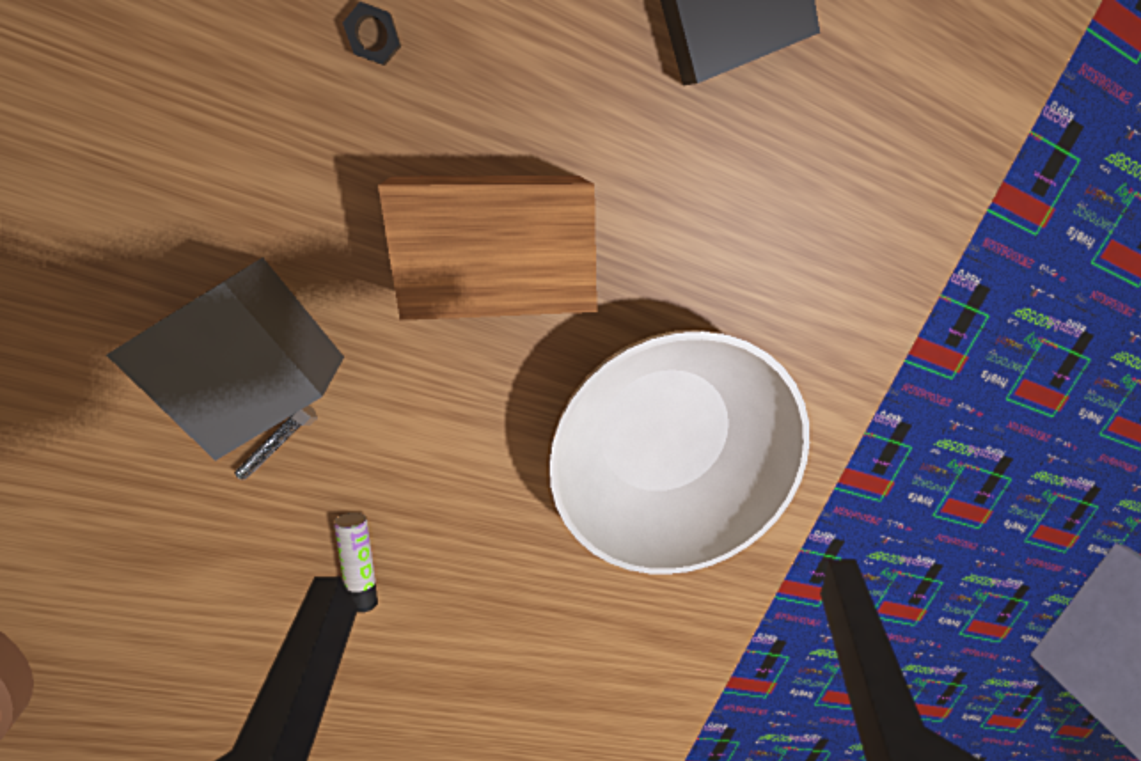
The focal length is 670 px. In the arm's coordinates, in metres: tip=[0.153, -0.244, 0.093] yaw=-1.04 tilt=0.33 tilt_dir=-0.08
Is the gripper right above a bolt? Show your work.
Bolt: at (275, 442)
Spot straight below the gripper: (525, 327)
Error right in the picture ≈ -0.112 m
Error up in the picture ≈ -0.040 m
Picture right, in the arm's axes = (cos(yaw), sin(yaw)) = (cos(-1.04), sin(-1.04)) = (0.506, -0.862)
Picture up, in the arm's axes = (-sin(yaw), cos(yaw)) = (0.862, 0.506)
Move = error right × picture right + error up × picture up = -0.112 × (0.506, -0.862) + (-0.040) × (0.862, 0.506) = (-0.091, 0.076) m
Target = tip + move = (0.153, -0.244) + (-0.091, 0.076) = (0.062, -0.168) m
Distance to move = √((-0.091)² + 0.076²) = 0.119 m
Lined up (within 0.02 m)? 0.119 ≥ 0.02, so no
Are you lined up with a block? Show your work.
Block: at (490, 245)
Spot straight below the gripper: (525, 327)
Error right in the picture ≈ -0.010 m
Error up in the picture ≈ 0.042 m
Picture right, in the arm's axes = (cos(yaw), sin(yaw)) = (cos(-1.04), sin(-1.04)) = (0.506, -0.862)
Picture up, in the arm's axes = (-sin(yaw), cos(yaw)) = (0.862, 0.506)
Move = error right × picture right + error up × picture up = -0.010 × (0.506, -0.862) + 0.042 × (0.862, 0.506) = (0.031, 0.030) m
Target = tip + move = (0.153, -0.244) + (0.031, 0.030) = (0.184, -0.214) m
Distance to move = √(0.031² + 0.030²) = 0.043 m
Lined up (within 0.02 m)? 0.043 ≥ 0.02, so no
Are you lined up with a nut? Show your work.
Nut: at (354, 38)
Spot straight below the gripper: (525, 327)
Error right in the picture ≈ -0.048 m
Error up in the picture ≈ 0.107 m
Picture right, in the arm's axes = (cos(yaw), sin(yaw)) = (cos(-1.04), sin(-1.04)) = (0.506, -0.862)
Picture up, in the arm's axes = (-sin(yaw), cos(yaw)) = (0.862, 0.506)
Move = error right × picture right + error up × picture up = -0.048 × (0.506, -0.862) + 0.107 × (0.862, 0.506) = (0.068, 0.096) m
Target = tip + move = (0.153, -0.244) + (0.068, 0.096) = (0.221, -0.148) m
Distance to move = √(0.068² + 0.096²) = 0.118 m
Lined up (within 0.02 m)? 0.118 ≥ 0.02, so no
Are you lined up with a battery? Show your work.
Battery: at (357, 559)
Spot straight below the gripper: (525, 327)
Error right in the picture ≈ -0.090 m
Error up in the picture ≈ -0.100 m
Picture right, in the arm's axes = (cos(yaw), sin(yaw)) = (cos(-1.04), sin(-1.04)) = (0.506, -0.862)
Picture up, in the arm's axes = (-sin(yaw), cos(yaw)) = (0.862, 0.506)
Move = error right × picture right + error up × picture up = -0.090 × (0.506, -0.862) + (-0.100) × (0.862, 0.506) = (-0.132, 0.027) m
Target = tip + move = (0.153, -0.244) + (-0.132, 0.027) = (0.021, -0.217) m
Distance to move = √((-0.132)² + 0.027²) = 0.135 m
Lined up (within 0.02 m)? 0.135 ≥ 0.02, so no
